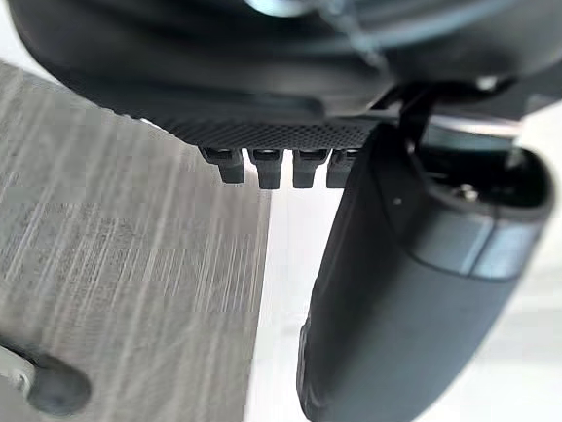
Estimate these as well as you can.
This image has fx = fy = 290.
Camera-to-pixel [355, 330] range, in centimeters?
About 5.9 centimeters.
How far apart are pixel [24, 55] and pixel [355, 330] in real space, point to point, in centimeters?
About 81.3 centimeters.
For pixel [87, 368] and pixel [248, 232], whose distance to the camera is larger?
Pixel [248, 232].
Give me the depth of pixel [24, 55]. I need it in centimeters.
About 58.4 centimeters.
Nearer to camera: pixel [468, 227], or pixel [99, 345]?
Pixel [468, 227].
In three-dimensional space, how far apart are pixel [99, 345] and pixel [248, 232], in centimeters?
About 40.9 centimeters.
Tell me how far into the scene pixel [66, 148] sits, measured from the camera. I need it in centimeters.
About 59.6 centimeters.
